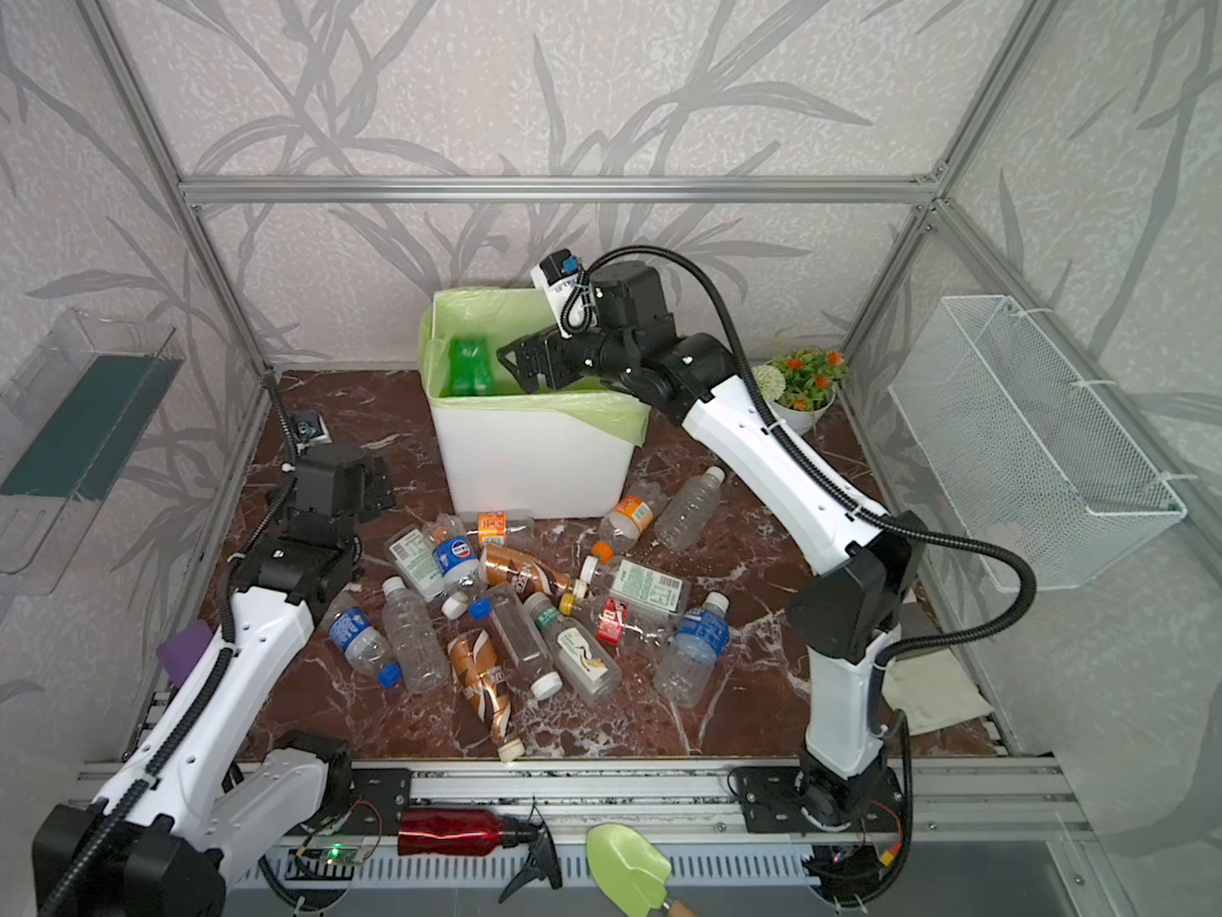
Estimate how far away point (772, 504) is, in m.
0.549
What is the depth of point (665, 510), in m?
0.984
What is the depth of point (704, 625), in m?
0.837
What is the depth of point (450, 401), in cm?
76.4
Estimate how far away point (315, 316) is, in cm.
118.7
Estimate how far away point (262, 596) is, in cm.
52.0
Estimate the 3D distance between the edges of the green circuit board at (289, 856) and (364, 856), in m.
0.087
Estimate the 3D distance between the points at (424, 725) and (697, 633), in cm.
38.8
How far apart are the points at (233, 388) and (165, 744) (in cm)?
89.1
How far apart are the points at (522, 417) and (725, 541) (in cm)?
43.4
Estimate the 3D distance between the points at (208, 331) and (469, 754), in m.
0.839
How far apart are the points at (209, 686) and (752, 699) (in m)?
0.690
